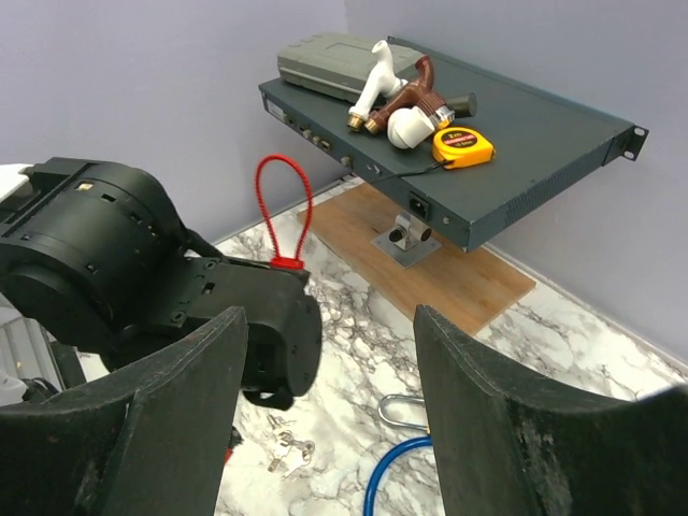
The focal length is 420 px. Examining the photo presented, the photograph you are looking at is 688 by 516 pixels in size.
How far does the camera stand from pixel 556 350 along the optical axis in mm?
654

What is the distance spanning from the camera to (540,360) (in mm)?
643

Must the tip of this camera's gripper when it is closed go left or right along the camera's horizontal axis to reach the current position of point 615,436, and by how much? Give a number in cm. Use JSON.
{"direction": "right", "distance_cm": 3.4}

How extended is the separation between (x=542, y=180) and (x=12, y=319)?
87.8 cm

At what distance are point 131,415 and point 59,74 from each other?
2.325 feet

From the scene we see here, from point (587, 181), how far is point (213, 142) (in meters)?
0.646

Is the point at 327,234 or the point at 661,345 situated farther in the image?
the point at 327,234

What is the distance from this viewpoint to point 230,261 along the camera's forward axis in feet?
0.794

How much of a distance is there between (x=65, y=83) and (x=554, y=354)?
834 millimetres

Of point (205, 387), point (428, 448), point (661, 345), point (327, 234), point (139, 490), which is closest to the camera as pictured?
point (139, 490)

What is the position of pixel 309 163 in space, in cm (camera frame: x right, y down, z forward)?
(-8.8, -22.4, 98.3)

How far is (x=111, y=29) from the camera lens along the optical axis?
1.989ft

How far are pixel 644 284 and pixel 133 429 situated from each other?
0.735 m

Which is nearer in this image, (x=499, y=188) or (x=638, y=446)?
(x=638, y=446)

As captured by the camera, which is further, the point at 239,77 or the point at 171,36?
the point at 239,77

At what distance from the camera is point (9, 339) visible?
71.4 cm

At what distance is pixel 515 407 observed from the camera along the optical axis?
6.2cm

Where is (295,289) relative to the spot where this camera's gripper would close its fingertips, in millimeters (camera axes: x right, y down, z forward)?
(-21, -4, 75)

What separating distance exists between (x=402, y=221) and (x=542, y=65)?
326 mm

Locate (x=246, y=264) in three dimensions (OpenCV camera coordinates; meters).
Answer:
(-0.057, 0.003, 0.240)

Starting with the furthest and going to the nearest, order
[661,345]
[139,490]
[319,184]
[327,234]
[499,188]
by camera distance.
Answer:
[319,184] > [327,234] > [661,345] > [499,188] > [139,490]

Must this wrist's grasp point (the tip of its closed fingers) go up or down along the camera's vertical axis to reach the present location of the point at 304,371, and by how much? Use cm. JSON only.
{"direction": "down", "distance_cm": 4.3}

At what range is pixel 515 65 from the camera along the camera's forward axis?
61.6 centimetres

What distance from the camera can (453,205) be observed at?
42.2cm

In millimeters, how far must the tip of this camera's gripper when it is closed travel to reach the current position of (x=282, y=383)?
88

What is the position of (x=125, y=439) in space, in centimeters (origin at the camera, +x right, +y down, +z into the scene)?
(-3.6, 2.9, 6.8)

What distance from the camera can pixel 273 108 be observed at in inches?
25.96
